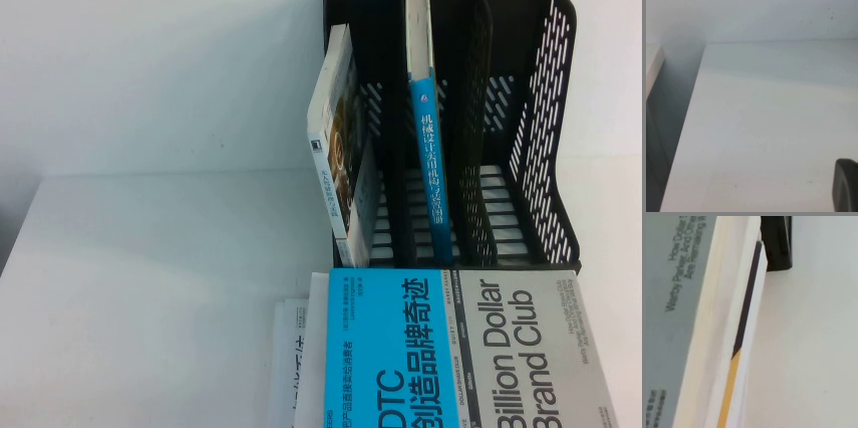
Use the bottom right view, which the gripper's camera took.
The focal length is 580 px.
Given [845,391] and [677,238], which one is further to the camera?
[845,391]

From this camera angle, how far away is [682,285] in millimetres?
259

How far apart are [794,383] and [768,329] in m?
0.044

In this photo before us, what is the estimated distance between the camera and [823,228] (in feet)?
1.401

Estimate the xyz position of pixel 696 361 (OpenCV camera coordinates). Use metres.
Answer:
(-0.023, 0.017, 0.246)

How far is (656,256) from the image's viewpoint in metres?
0.273

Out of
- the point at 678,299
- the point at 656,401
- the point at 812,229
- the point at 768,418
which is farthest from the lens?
the point at 812,229

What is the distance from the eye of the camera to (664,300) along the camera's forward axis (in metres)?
0.256

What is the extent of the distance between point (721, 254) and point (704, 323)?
0.156ft

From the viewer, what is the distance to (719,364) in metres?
0.262

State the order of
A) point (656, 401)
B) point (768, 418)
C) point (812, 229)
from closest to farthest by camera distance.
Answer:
point (656, 401)
point (768, 418)
point (812, 229)

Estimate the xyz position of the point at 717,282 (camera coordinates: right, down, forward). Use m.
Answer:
(-0.017, -0.019, 0.282)

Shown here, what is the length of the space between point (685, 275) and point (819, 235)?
0.602 ft

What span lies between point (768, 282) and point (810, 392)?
0.092m

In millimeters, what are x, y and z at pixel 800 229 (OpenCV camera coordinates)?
(36, -68, 430)

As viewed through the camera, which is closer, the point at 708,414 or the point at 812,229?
the point at 708,414

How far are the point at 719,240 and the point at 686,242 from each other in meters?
0.019

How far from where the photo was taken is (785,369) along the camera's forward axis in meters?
0.358

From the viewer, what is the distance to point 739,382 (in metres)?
0.278

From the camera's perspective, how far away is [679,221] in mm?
285

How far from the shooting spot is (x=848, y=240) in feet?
1.361

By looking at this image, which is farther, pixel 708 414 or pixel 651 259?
pixel 651 259
